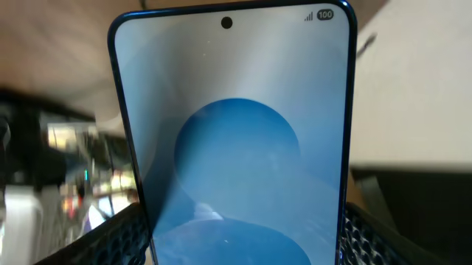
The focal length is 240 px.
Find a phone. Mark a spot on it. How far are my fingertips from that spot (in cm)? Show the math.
Where the fingertips would meet: at (235, 217), depth ~ 9.5 cm
Phone: at (233, 71), depth ~ 7.3 cm
Ahead = object depth - fingertip depth = 7.3 - 9.5 = -2.2 cm
Right of the fingertips ~ 0.0 cm
Down from the fingertips ~ -5.3 cm
Straight-line distance = sqrt(ahead**2 + right**2 + down**2) = sqrt((-2.2)**2 + 0.0**2 + (-5.3)**2) = 5.7 cm
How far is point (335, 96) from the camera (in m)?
0.074
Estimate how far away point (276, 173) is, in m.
0.082
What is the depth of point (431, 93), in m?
0.478
